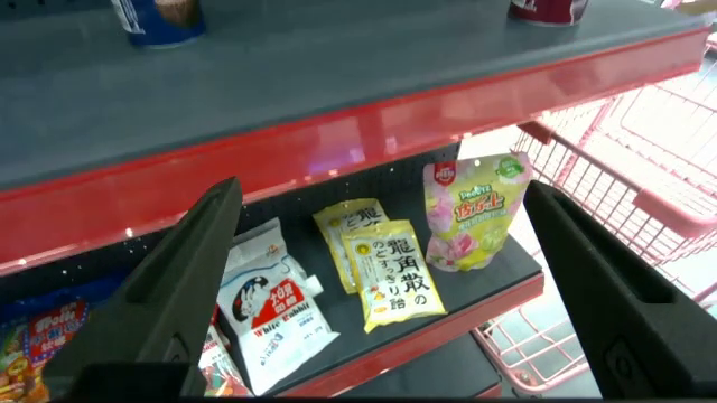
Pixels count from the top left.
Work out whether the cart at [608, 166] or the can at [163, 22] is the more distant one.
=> cart
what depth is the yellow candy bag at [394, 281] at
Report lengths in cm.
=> 59.9
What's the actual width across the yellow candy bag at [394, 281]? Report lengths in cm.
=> 11.9
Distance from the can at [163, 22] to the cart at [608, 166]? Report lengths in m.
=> 0.567
